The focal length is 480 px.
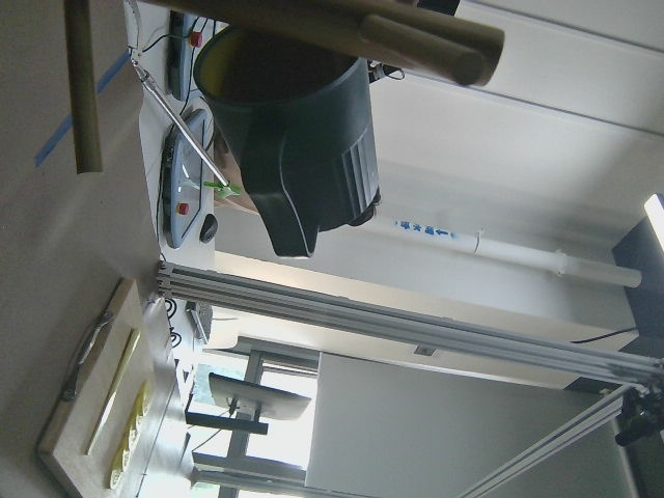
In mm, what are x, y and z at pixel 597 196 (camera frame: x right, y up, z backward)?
(1617, 338, -2946)

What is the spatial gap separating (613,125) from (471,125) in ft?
2.433

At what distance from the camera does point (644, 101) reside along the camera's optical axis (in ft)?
8.084

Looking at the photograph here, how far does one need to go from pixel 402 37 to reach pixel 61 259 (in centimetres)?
42.4

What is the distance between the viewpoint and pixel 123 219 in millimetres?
612

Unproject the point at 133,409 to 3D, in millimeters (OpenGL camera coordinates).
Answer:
(-315, -249, -763)

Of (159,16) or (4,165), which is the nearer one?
(4,165)

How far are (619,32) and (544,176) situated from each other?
86.8 centimetres

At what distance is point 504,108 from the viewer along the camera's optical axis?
2596 mm

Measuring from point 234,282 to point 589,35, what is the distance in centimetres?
227.5

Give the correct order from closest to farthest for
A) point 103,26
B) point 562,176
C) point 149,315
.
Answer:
point 103,26 → point 149,315 → point 562,176

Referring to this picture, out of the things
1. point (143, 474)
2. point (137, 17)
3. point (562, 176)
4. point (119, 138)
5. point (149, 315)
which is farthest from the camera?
point (562, 176)

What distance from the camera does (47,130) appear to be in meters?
0.402

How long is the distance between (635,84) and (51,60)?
2.757 metres

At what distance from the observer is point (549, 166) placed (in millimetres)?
2830

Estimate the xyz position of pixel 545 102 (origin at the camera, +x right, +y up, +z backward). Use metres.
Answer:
(1.122, 0.790, -2.543)

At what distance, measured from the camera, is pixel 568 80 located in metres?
2.438

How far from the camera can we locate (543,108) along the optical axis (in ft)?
8.411

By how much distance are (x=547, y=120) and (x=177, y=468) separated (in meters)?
2.423

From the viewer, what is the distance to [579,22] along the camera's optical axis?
2.231m

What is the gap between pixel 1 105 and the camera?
33.9cm

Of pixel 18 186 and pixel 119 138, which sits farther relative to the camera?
pixel 119 138

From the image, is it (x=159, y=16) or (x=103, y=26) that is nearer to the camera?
(x=103, y=26)
